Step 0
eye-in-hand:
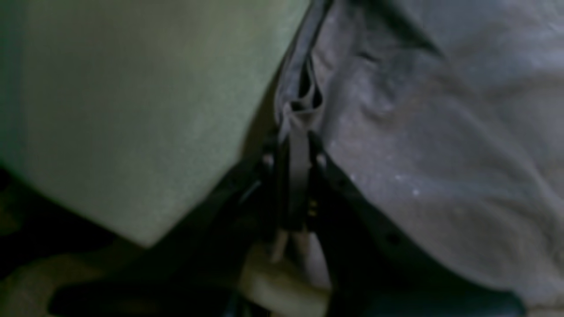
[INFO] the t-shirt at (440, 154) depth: 146 mm.
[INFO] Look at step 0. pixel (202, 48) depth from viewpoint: 126 mm.
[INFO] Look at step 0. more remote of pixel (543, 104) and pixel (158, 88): Pixel (543, 104).
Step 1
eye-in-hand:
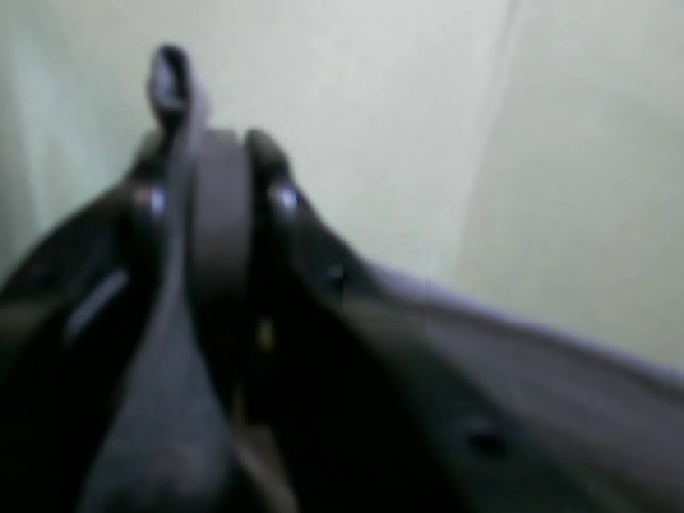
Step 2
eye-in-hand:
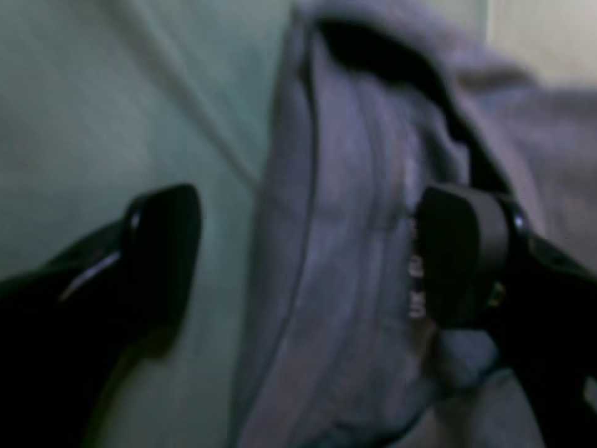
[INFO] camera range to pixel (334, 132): 108 mm.
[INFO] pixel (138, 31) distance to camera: 114 mm.
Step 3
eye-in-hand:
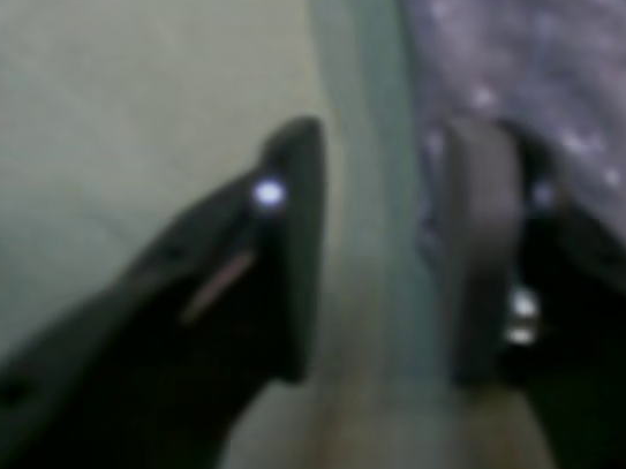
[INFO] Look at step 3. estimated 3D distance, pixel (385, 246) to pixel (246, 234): 66 mm.
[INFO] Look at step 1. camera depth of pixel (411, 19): 286 mm.
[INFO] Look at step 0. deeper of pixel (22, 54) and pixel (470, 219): Pixel (470, 219).
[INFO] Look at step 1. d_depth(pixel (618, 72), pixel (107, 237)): 212 mm.
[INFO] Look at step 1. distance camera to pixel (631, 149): 291 mm.
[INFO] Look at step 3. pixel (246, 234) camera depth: 90 mm.
